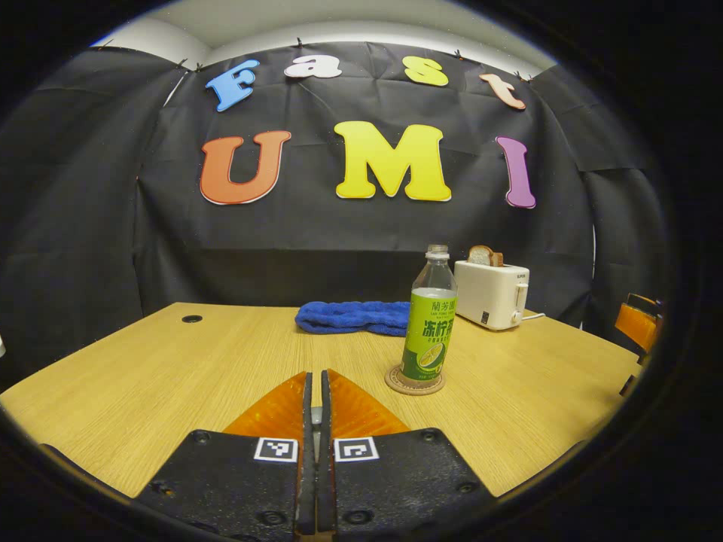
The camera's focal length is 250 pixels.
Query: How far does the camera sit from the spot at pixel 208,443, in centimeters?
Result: 4.9
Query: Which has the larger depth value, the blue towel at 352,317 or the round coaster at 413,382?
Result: blue towel
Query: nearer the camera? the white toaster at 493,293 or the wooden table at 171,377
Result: wooden table
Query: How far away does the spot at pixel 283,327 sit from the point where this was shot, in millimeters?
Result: 487
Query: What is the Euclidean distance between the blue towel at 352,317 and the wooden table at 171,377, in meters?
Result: 0.368
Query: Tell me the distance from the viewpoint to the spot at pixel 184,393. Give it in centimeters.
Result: 20.2
